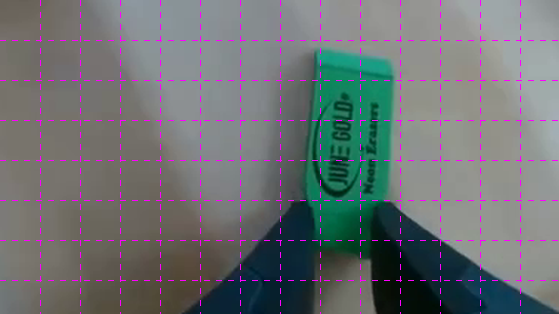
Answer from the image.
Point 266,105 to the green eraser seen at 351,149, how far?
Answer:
0.9 inches
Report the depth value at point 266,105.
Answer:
4.6 inches
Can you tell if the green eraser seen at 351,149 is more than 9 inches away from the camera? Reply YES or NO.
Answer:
NO
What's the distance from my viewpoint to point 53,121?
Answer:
4.3 inches
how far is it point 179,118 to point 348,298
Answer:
2.3 inches
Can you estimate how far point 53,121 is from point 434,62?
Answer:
3.7 inches
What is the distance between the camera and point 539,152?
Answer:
4.8 inches
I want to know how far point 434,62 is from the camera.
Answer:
4.9 inches
